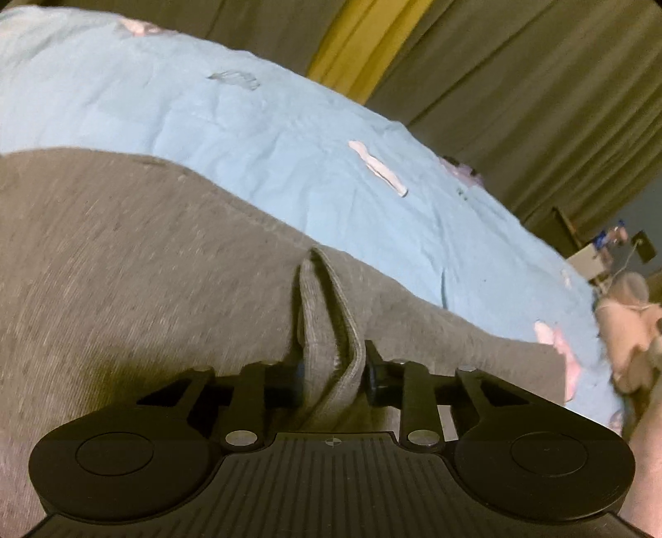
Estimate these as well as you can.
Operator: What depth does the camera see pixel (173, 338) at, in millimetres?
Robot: The camera is 118 mm from pixel (173, 338).
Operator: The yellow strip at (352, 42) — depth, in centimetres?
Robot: Somewhere near 82.4 cm.
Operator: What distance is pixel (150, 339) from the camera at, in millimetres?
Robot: Roughly 112 mm.
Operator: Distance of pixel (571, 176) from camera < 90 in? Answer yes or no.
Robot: Yes
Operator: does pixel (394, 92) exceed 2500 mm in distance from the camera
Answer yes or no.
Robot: No
